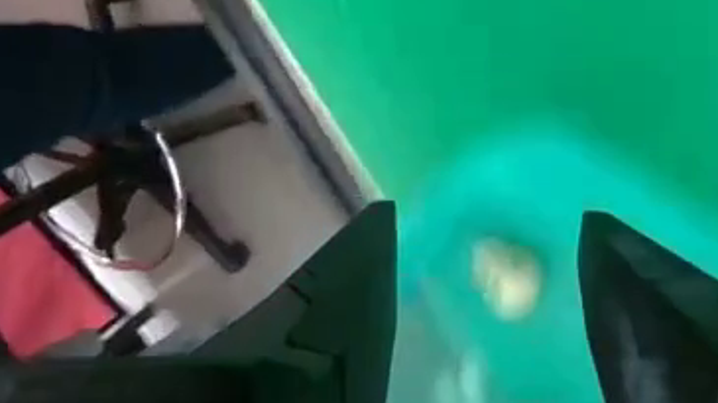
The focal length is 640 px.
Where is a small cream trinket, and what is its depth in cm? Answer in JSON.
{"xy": [504, 278], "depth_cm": 22.5}
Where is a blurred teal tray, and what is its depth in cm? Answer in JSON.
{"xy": [475, 175], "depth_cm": 22.8}
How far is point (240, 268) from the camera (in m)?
1.554
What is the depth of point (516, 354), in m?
0.246
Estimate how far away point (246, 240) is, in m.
1.528
